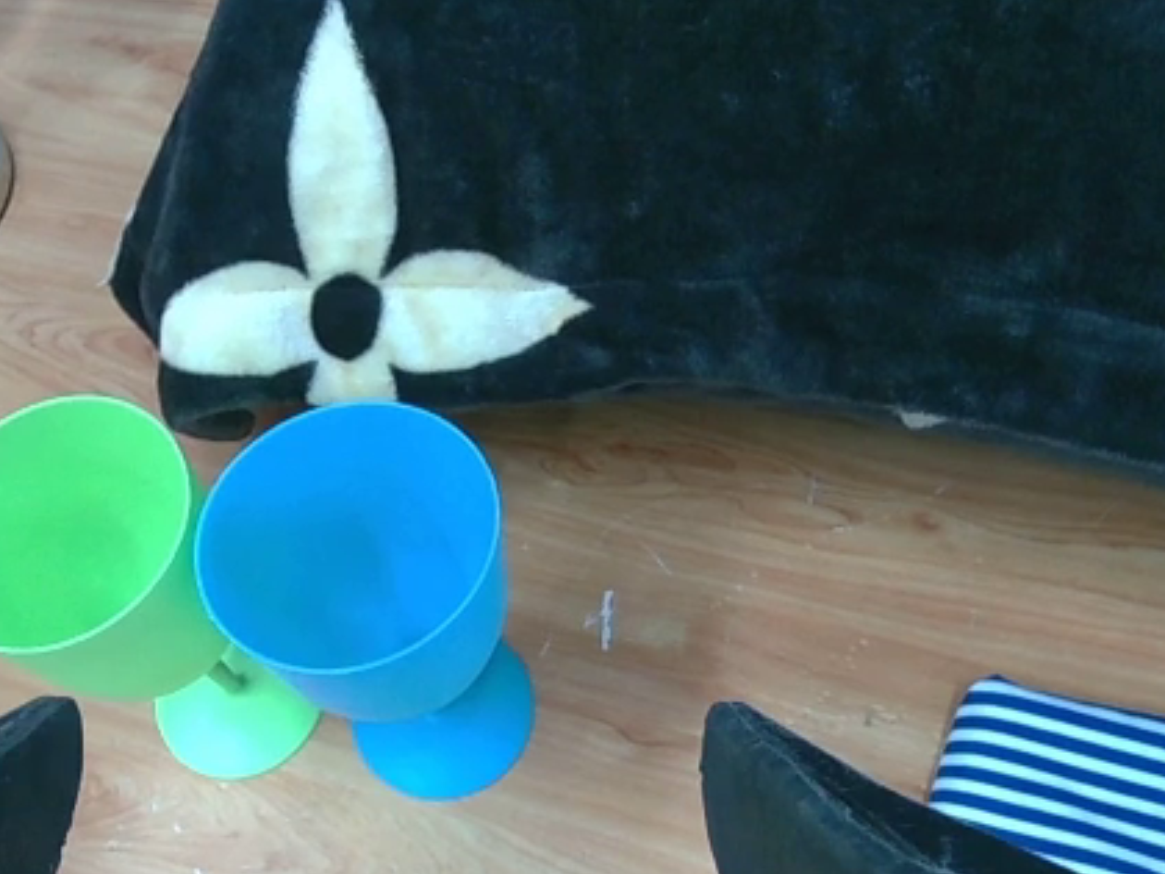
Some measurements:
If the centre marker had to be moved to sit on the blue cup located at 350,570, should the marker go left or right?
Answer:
left
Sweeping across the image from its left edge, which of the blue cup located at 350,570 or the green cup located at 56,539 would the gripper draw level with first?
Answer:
the green cup
